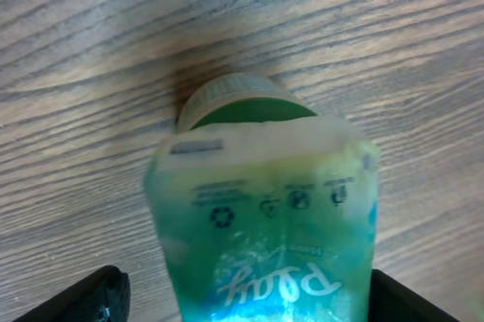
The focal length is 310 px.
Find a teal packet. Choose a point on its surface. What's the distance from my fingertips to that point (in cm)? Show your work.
Where the fingertips would meet: at (239, 283), depth ≈ 9.5 cm
Teal packet: at (261, 187), depth ≈ 6.4 cm
Ahead = object depth − fingertip depth = 6.4 − 9.5 = -3.1 cm
Right of the fingertips ≈ 0.5 cm
Down from the fingertips ≈ -3.1 cm
Total distance = √(ahead² + right² + down²) = √((-3.1)² + 0.5² + (-3.1)²) = 4.4 cm
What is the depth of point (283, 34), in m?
0.15
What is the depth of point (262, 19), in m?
0.15
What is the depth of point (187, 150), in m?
0.07
